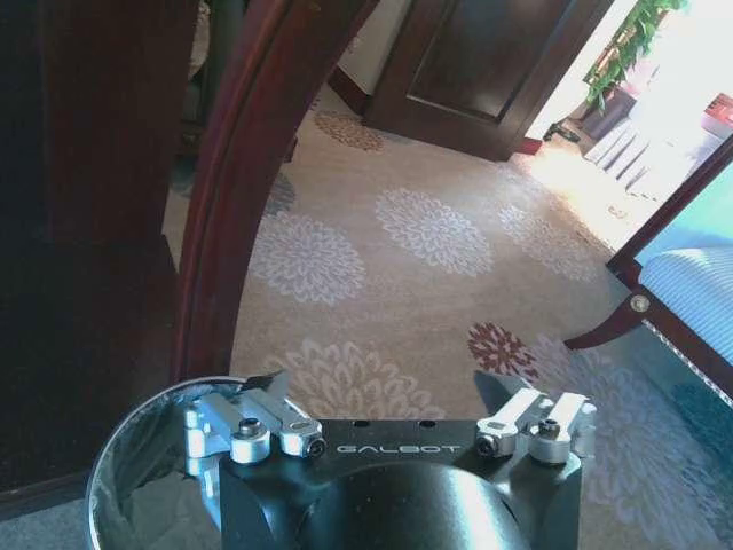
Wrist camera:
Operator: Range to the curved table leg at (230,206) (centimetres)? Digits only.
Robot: 45
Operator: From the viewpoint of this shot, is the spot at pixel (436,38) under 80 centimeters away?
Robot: No.
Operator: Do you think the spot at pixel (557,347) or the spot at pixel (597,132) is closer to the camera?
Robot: spot at pixel (557,347)
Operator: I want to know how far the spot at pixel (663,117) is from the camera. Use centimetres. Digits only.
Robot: 286
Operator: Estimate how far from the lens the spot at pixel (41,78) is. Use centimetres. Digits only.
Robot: 59
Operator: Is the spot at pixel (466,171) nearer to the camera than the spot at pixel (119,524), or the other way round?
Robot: spot at pixel (119,524)
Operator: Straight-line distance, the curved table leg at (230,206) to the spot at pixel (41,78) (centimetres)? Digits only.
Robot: 38
